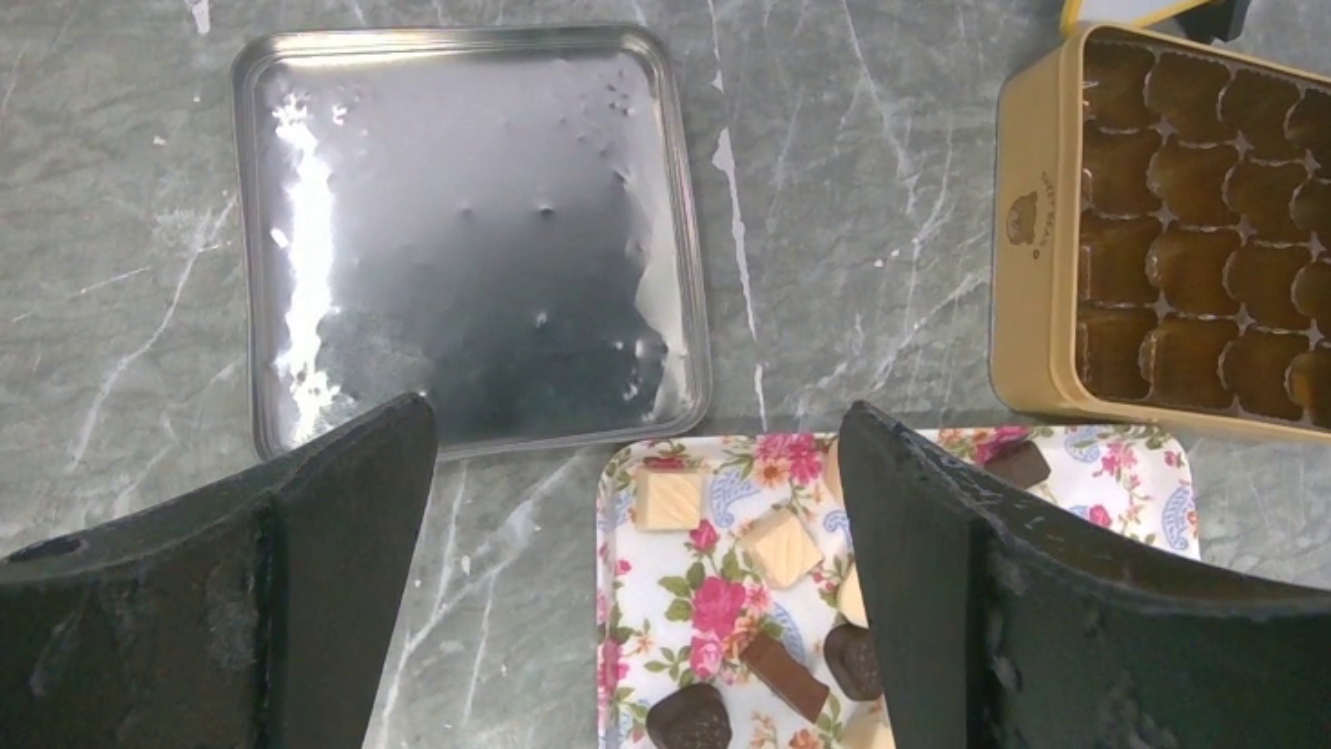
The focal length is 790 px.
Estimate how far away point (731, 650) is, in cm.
33.6
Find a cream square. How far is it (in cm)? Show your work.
Location: (777, 541)
Endpoints: (760, 518), (801, 576)
Size in pixels = sqrt((801 - 760)^2 + (576 - 518)^2) = 71 px
Physical size: about 3.0 cm
Depth = focal length * physical size / size in pixels = 790 * 3.0 / 71 = 33.4 cm
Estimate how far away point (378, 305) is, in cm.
32.6
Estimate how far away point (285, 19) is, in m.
0.336
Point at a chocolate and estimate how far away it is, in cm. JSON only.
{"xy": [680, 713], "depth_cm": 32.4}
